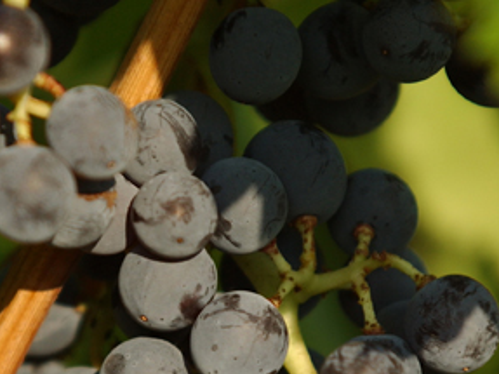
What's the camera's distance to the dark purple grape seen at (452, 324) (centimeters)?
15.2 cm.
